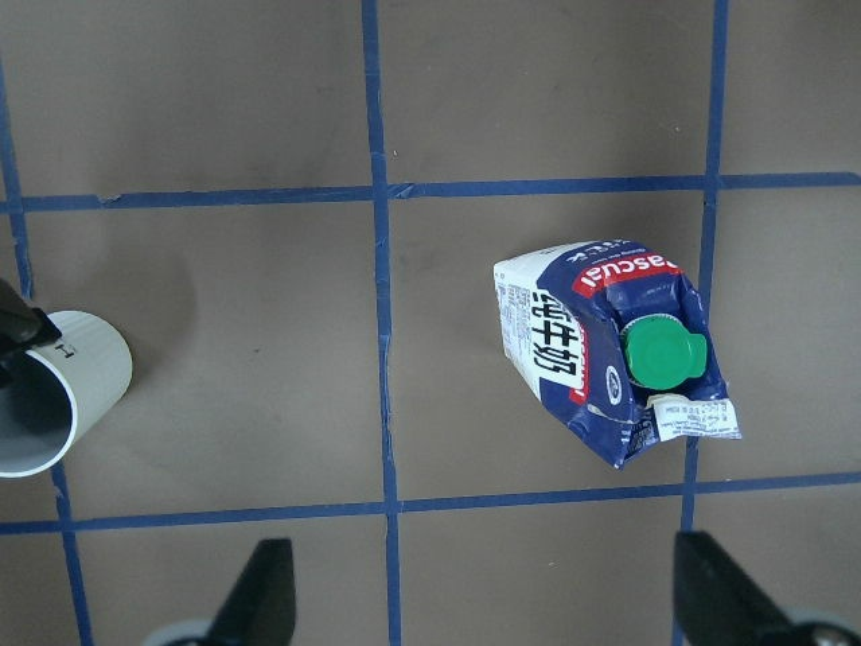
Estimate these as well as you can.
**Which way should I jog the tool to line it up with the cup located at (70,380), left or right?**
left

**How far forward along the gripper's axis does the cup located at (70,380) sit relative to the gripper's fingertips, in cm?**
19.6

